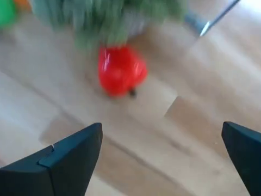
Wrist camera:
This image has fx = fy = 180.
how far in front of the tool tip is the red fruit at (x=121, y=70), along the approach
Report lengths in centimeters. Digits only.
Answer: 9.3
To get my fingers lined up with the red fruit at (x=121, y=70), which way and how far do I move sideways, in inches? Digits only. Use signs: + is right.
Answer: -1.6
